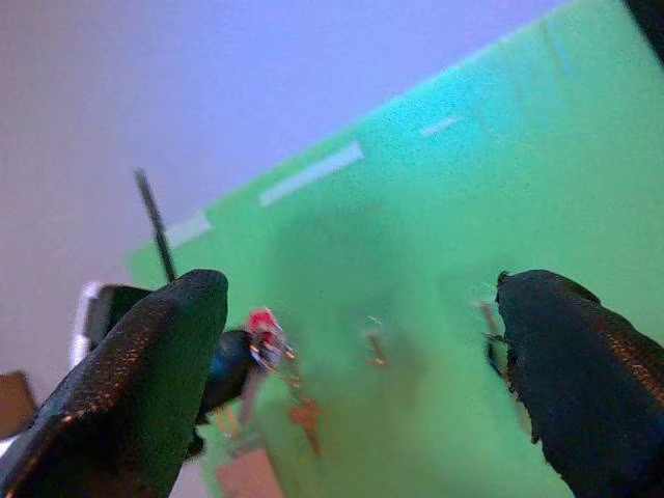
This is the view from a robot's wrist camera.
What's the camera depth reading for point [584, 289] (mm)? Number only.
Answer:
84
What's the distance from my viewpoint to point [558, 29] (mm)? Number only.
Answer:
234
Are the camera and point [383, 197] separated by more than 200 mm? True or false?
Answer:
True
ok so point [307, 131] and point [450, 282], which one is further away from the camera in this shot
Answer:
point [307, 131]
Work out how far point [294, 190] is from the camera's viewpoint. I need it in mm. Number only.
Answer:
353
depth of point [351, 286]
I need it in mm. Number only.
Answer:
333
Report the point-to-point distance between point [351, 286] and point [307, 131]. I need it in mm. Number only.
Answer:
130
